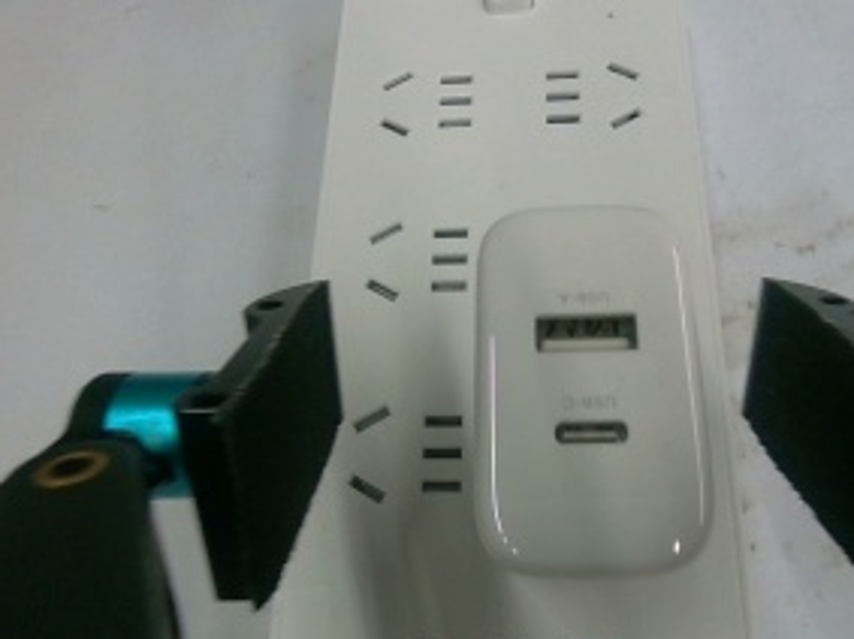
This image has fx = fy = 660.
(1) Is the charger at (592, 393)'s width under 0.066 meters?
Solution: Yes
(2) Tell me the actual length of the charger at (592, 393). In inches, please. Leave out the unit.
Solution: 2.9
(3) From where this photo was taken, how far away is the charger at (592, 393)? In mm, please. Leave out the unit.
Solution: 124
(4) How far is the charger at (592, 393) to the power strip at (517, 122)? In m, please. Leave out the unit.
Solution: 0.069
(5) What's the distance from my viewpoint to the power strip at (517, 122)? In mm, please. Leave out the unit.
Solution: 152
